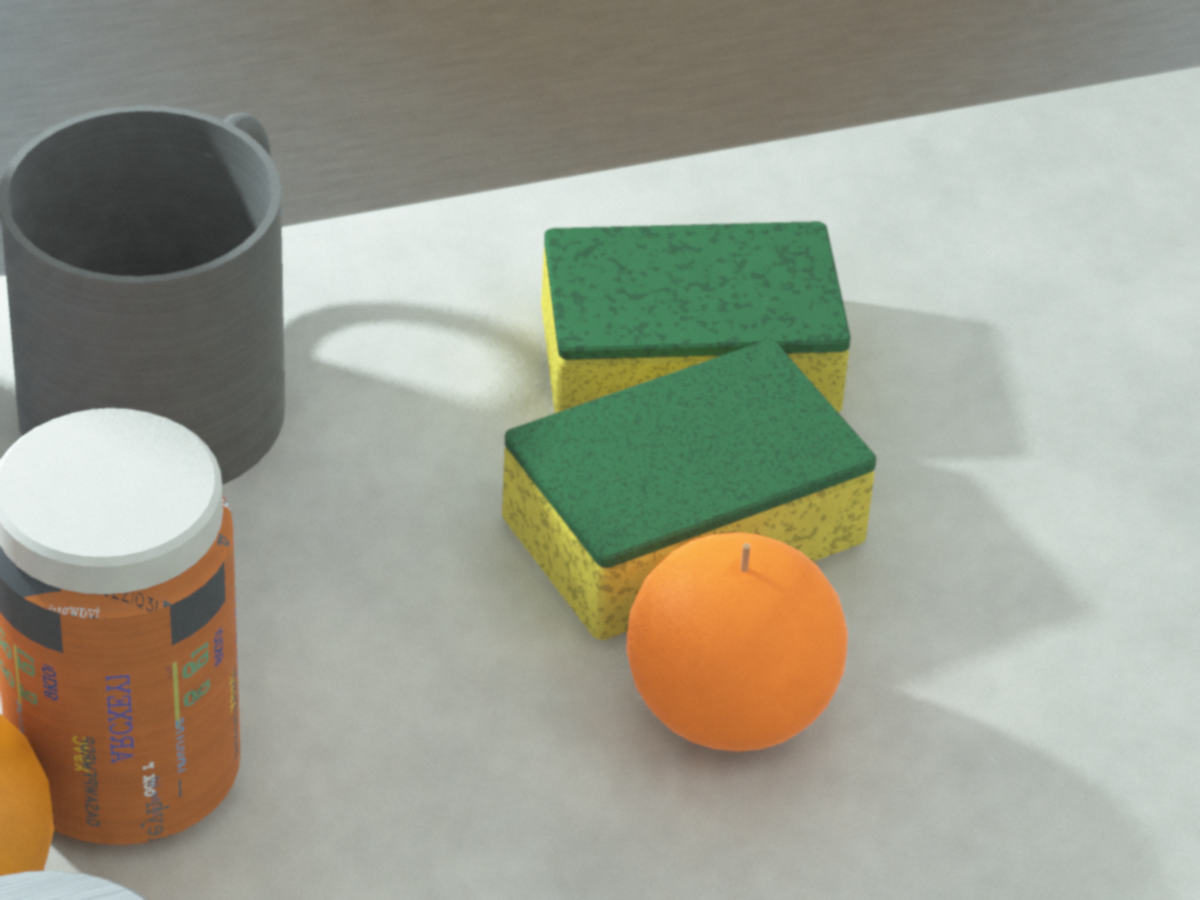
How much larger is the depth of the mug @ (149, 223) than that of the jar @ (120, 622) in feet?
The mug @ (149, 223) sits 0.7 feet further back.

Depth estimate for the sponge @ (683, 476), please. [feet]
It's 3.9 feet away.

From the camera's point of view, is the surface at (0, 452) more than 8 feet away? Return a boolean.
false

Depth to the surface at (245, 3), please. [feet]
The surface at (245, 3) sits about 8.9 feet away.

